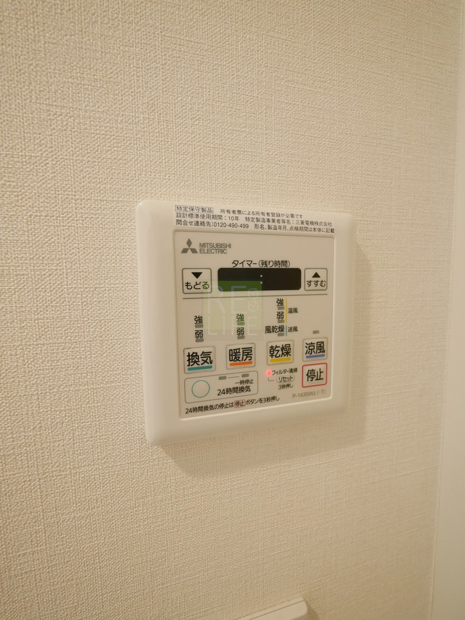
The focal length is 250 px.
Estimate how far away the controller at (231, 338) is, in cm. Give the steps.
Edges: (202, 204), (202, 438)
Physical size ~ 12.6 cm
Size in the image = 438 - 204 = 234 px
Depth = focal length * physical size / size in the image = 250 * 12.6 / 234 = 13.5 cm
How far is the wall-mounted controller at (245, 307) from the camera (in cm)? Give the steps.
Edges: (201, 204), (201, 437)
Physical size ~ 12.6 cm
Size in the image = 437 - 204 = 233 px
Depth = focal length * physical size / size in the image = 250 * 12.6 / 233 = 13.5 cm
